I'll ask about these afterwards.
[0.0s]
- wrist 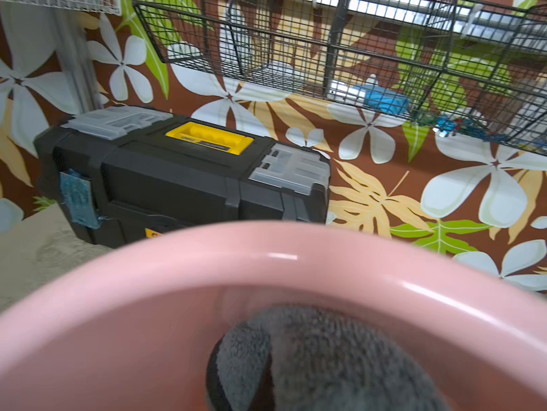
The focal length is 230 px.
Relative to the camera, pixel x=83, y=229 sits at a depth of 39.4 cm.
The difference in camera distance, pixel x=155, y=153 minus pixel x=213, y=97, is -15.8 cm.
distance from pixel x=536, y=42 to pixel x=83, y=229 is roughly 69.7 cm
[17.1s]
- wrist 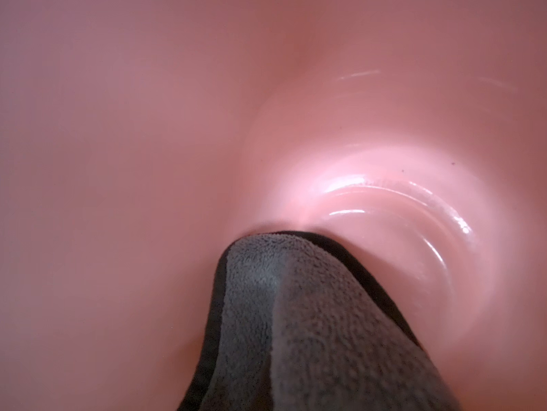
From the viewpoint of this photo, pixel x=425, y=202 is 9.8 cm away.
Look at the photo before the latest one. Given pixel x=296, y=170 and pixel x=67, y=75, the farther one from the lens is pixel x=67, y=75.
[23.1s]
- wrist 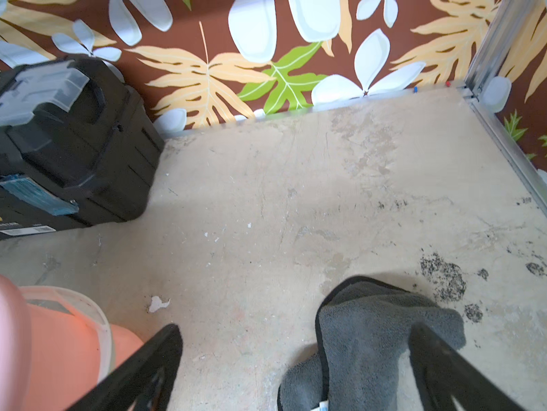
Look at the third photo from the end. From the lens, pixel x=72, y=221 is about 39.0 cm away.
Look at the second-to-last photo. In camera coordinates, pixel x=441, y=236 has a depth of 9.8 cm.
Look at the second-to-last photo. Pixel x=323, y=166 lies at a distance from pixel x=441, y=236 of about 6.2 cm.
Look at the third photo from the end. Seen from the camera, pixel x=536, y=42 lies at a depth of 27.0 cm.
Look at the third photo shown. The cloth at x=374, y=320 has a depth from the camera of 21.1 cm.
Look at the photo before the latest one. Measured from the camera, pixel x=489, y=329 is 8.9 cm away.
